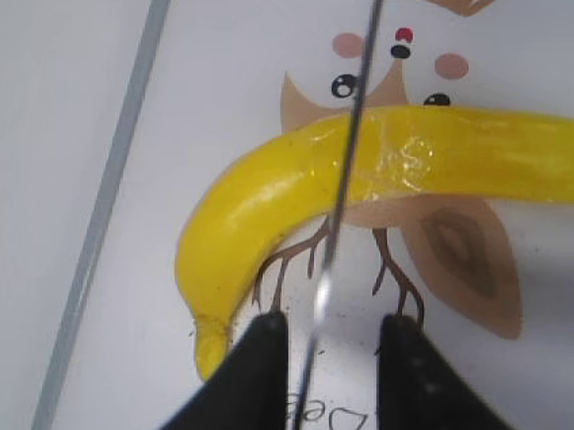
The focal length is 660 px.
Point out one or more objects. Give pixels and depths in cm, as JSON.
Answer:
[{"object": "banana", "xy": [427, 164], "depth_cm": 23.9}]

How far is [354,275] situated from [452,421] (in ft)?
0.559

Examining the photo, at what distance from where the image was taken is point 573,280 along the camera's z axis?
255mm

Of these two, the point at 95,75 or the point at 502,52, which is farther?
the point at 95,75

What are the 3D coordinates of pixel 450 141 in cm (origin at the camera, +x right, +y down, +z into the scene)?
(5.9, -2.7, 23.6)

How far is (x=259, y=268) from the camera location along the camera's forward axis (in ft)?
0.871

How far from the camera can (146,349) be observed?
280 mm

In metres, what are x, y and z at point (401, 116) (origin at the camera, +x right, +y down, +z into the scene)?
(0.042, -0.036, 0.239)

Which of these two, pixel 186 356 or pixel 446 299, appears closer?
pixel 186 356

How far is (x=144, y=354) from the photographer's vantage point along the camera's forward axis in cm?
28.0

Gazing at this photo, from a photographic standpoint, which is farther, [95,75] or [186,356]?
[95,75]

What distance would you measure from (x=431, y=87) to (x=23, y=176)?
180mm

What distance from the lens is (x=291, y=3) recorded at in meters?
0.280

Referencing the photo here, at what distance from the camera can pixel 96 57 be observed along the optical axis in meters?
0.296

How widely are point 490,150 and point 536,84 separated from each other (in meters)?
0.049

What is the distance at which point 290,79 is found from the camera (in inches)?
10.95

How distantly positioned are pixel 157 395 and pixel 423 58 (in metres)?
0.213

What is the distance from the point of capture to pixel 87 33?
298 mm
